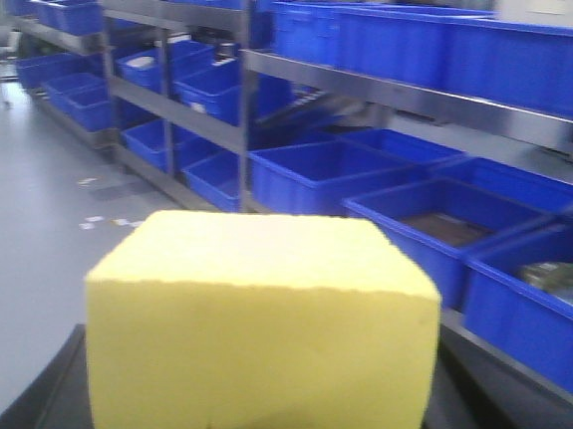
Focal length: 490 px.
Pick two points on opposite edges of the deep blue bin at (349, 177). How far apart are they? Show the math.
Actual size ≈ 54.7 cm
Edge pixels: (251, 183), (417, 173)
Apparent size = √((417 − 251)² + (183 − 173)²) = 166 px
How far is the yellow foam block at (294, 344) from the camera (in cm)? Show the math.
Actual size ≈ 5.6 cm
Edge pixels: (87, 344), (435, 344)
Apparent size = 435 − 87 = 348 px
Distance = focal length × actual size / apparent size = 490 × 5.6 / 348 = 7.9 cm
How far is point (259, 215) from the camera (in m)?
0.112
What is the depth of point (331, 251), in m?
0.091
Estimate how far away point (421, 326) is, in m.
0.078
